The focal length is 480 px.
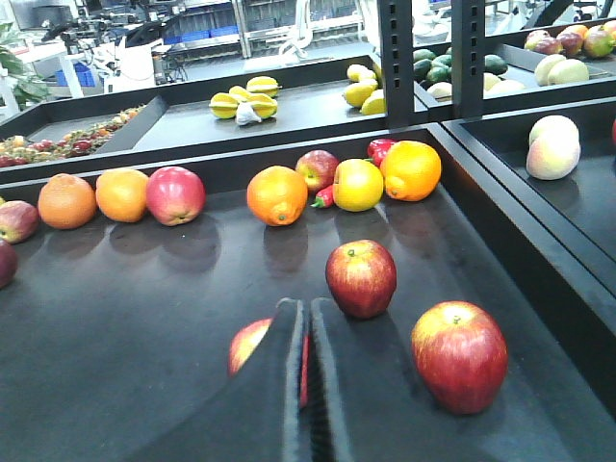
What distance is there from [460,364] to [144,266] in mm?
496

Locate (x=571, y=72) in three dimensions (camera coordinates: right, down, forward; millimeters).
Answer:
(603, -327, 1084)

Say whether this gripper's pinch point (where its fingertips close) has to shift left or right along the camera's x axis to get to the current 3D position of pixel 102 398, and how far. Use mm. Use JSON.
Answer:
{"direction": "left", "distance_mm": 199}

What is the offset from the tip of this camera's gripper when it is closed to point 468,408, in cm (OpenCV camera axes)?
(13.0, 12.3, 26.2)

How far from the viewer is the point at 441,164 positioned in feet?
2.60

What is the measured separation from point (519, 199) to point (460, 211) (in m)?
0.14

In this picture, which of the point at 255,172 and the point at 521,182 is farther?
the point at 255,172

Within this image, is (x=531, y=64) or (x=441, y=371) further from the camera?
(x=531, y=64)

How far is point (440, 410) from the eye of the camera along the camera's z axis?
405 millimetres

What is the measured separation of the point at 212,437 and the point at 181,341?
1.655ft

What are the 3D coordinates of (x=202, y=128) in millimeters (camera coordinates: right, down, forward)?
(-290, -252, 1359)

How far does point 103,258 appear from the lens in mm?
749

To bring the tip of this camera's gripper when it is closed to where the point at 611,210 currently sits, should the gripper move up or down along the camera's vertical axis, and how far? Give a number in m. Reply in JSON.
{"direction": "up", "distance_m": 0.039}

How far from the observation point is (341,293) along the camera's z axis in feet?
1.63

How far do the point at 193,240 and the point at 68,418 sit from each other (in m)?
0.34

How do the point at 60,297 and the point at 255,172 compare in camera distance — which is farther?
the point at 255,172

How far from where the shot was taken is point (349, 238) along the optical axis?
0.69m

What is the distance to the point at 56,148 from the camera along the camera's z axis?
1322 mm

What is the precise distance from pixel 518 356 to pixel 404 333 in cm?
10.7

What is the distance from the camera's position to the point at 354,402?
2.90 inches

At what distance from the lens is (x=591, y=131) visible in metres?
0.87

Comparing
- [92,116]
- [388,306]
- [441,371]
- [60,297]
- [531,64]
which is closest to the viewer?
[441,371]

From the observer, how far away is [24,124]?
1575 mm

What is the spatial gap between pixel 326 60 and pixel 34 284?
3.812ft

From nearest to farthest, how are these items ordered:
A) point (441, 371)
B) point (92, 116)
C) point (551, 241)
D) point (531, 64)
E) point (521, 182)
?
point (441, 371) < point (551, 241) < point (521, 182) < point (531, 64) < point (92, 116)

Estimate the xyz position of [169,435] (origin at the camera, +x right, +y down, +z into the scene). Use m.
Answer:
(-0.017, 0.028, 0.062)

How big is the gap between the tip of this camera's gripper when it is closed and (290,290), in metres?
0.48
